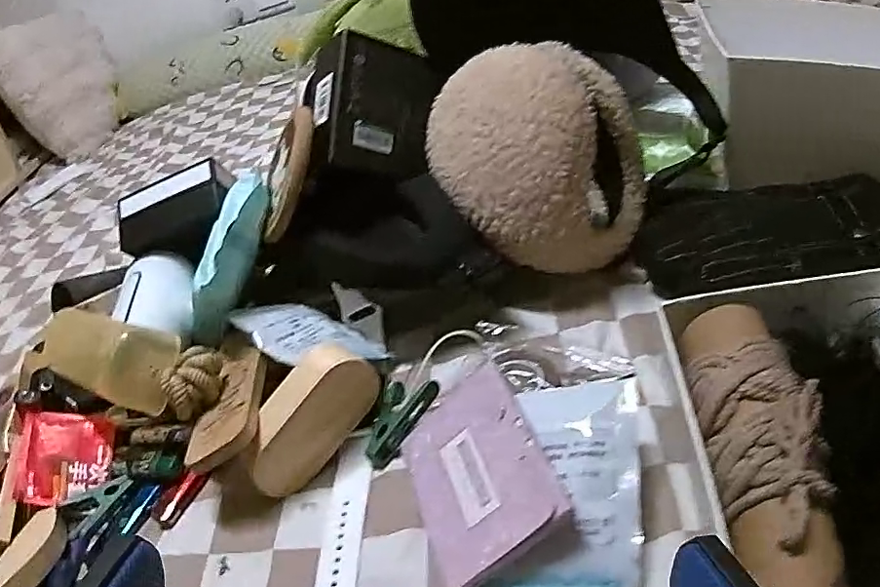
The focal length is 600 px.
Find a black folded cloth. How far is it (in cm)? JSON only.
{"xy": [815, 229], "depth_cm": 32.5}
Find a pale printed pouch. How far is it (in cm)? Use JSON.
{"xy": [595, 468], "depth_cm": 23.9}
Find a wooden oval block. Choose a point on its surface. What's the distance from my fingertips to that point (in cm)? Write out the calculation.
Where the fingertips would meet: pixel (425, 534), depth ~ 12.9 cm
Wooden oval block: pixel (313, 414), depth ~ 29.8 cm
Forward = object depth - fingertip depth = 29.8 - 12.9 = 16.9 cm
Right of the fingertips ~ -5.5 cm
Down from the fingertips ~ -1.3 cm
Distance = sqrt(forward**2 + right**2 + down**2) = sqrt(16.9**2 + (-5.5)**2 + (-1.3)**2) = 17.8 cm
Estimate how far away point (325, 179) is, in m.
0.369
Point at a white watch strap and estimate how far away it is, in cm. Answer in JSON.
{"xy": [342, 575], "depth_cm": 26.1}
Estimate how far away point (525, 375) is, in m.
0.290
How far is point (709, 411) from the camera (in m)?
0.224
